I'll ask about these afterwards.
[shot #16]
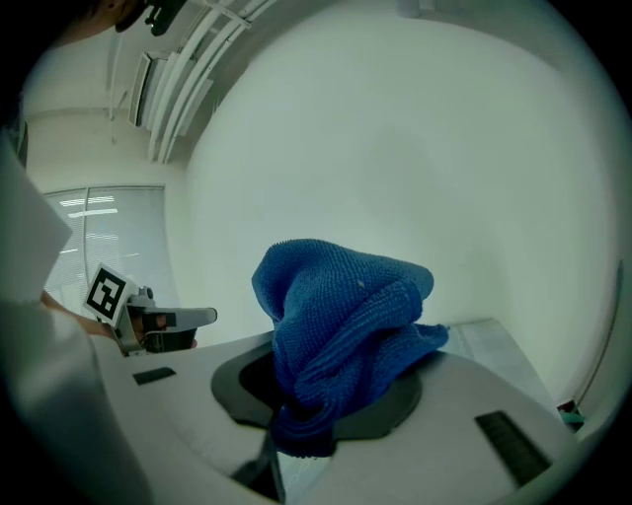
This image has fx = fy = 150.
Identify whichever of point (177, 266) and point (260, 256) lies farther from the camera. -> Point (177, 266) is the more distant one.
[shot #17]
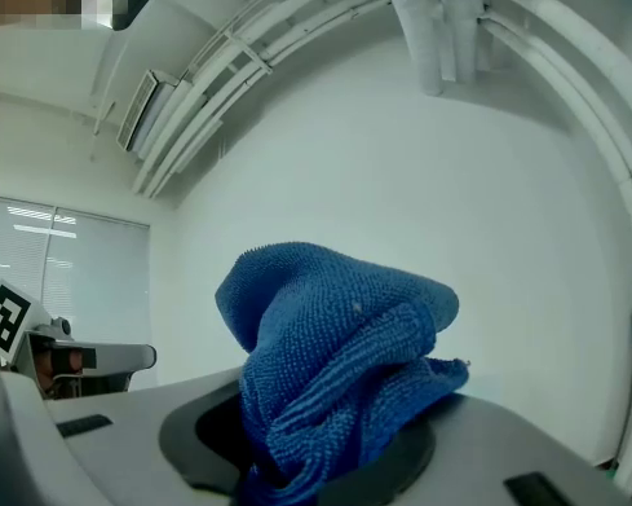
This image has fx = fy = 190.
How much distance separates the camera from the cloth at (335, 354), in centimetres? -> Estimated at 5.2 cm.
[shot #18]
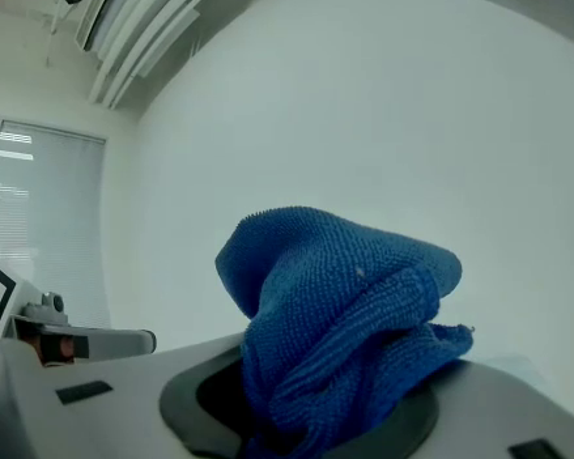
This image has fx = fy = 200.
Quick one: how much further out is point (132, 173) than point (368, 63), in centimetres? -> It's 102.8 cm deeper.
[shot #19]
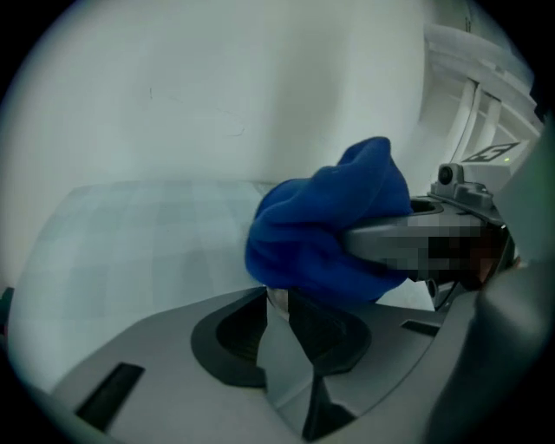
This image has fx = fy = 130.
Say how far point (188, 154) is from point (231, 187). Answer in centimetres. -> The distance is about 12.0 cm.
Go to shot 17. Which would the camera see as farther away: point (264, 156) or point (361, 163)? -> I'd go with point (264, 156).
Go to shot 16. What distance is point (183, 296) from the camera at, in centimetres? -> 137.5 cm.
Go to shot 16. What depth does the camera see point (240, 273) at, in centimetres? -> Around 80.1 cm.
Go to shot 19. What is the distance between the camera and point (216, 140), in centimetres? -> It's roughly 24.0 cm from the lens.
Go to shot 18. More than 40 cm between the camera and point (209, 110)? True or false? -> true
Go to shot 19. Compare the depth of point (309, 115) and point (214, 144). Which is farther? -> My answer is point (309, 115).
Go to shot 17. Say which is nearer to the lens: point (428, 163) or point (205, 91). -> Point (428, 163) is the nearer one.
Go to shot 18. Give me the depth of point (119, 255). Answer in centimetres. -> Maybe 146.2 cm.
